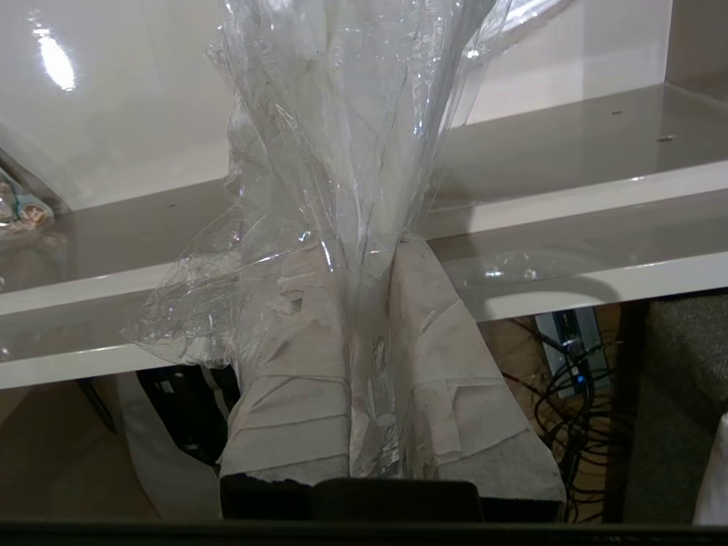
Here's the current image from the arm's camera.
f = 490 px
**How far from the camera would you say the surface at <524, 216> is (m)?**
0.26 m

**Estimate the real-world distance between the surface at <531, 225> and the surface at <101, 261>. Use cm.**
27 cm

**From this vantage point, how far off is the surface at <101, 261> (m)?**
0.32 m

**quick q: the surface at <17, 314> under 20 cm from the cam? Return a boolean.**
False

